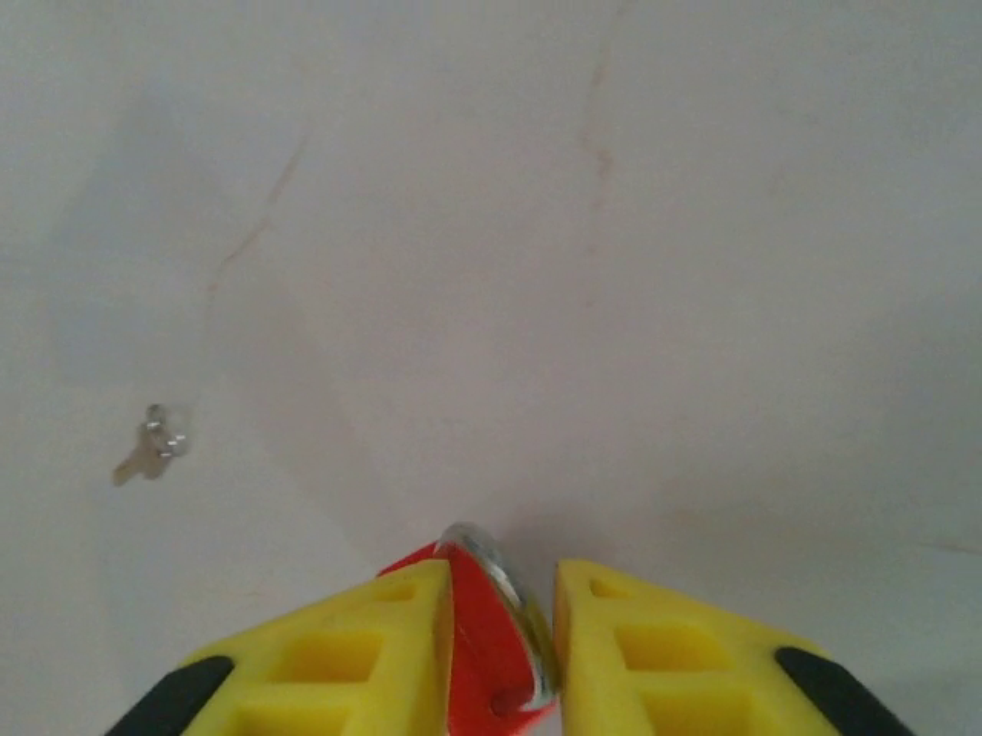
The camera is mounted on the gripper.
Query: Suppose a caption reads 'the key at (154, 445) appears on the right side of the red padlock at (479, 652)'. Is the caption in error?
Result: yes
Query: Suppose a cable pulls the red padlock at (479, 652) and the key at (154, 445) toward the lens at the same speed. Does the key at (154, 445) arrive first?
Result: no
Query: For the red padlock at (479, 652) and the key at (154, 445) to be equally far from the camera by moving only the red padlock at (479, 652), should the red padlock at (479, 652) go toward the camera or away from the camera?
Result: away from the camera
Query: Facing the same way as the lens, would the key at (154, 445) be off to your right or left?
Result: left
